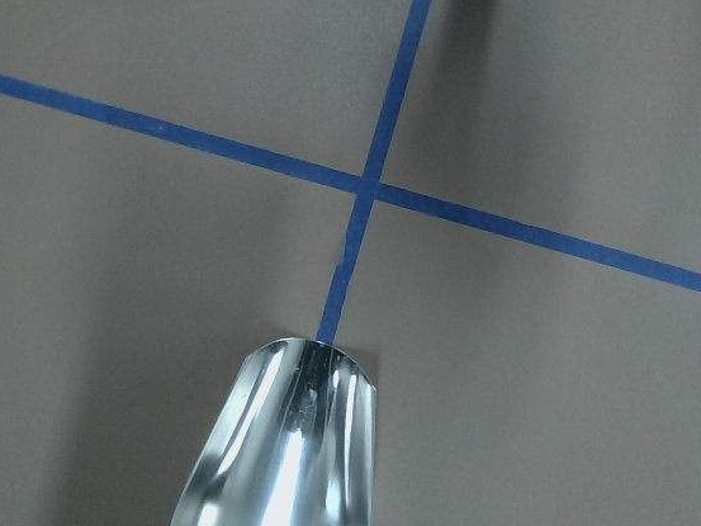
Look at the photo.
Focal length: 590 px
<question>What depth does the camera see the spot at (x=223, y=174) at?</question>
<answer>About 32 centimetres</answer>
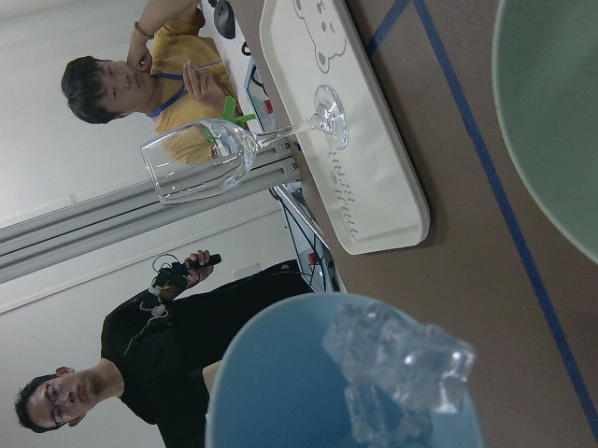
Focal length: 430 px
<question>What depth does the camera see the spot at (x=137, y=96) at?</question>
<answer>About 141 centimetres</answer>
